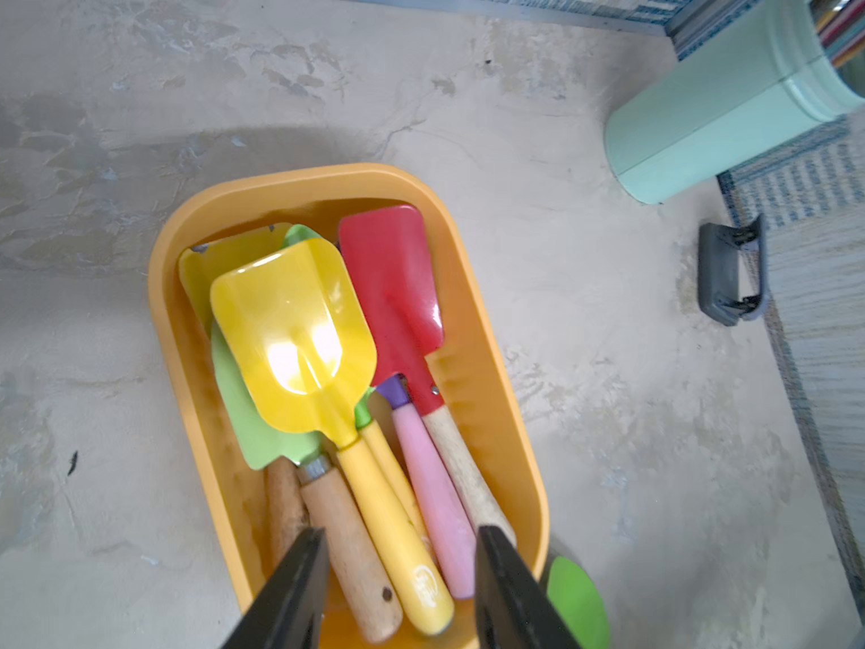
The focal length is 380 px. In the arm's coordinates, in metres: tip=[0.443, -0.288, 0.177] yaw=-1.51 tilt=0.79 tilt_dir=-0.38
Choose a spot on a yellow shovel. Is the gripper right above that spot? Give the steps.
Yellow shovel: pixel (295, 329)
Spot straight below the gripper: (315, 484)
Gap right in the image ≈ -0.017 m
Gap up in the image ≈ 0.070 m
Image right, in the arm's axes = (cos(yaw), sin(yaw)) = (cos(-1.51), sin(-1.51)) = (0.061, -0.998)
Image up, in the arm's axes = (-sin(yaw), cos(yaw)) = (0.998, 0.061)
Move = gap right × image right + gap up × image up = -0.017 × (0.061, -0.998) + 0.070 × (0.998, 0.061) = (0.069, 0.021) m
Target = tip + move = (0.443, -0.288) + (0.069, 0.021) = (0.512, -0.267) m
Length of the move = √(0.069² + 0.021²) = 0.072 m
Lined up (within 0.02 m)? 0.072 ≥ 0.02, so no
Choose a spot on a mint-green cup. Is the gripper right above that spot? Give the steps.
Mint-green cup: pixel (714, 111)
Spot straight below the gripper: (315, 484)
Gap right in the image ≈ 0.300 m
Gap up in the image ≈ 0.261 m
Image right, in the arm's axes = (cos(yaw), sin(yaw)) = (cos(-1.51), sin(-1.51)) = (0.061, -0.998)
Image up, in the arm's axes = (-sin(yaw), cos(yaw)) = (0.998, 0.061)
Move = gap right × image right + gap up × image up = 0.300 × (0.061, -0.998) + 0.261 × (0.998, 0.061) = (0.279, -0.283) m
Target = tip + move = (0.443, -0.288) + (0.279, -0.283) = (0.722, -0.571) m
Length of the move = √(0.279² + (-0.283)²) = 0.397 m
Lined up (within 0.02 m)? 0.397 ≥ 0.02, so no
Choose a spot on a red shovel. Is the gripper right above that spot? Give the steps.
Red shovel: pixel (394, 276)
Spot straight below the gripper: (315, 484)
Gap right in the image ≈ 0.042 m
Gap up in the image ≈ 0.110 m
Image right, in the arm's axes = (cos(yaw), sin(yaw)) = (cos(-1.51), sin(-1.51)) = (0.061, -0.998)
Image up, in the arm's axes = (-sin(yaw), cos(yaw)) = (0.998, 0.061)
Move = gap right × image right + gap up × image up = 0.042 × (0.061, -0.998) + 0.110 × (0.998, 0.061) = (0.112, -0.035) m
Target = tip + move = (0.443, -0.288) + (0.112, -0.035) = (0.555, -0.323) m
Length of the move = √(0.112² + (-0.035)²) = 0.117 m
Lined up (within 0.02 m)? 0.117 ≥ 0.02, so no
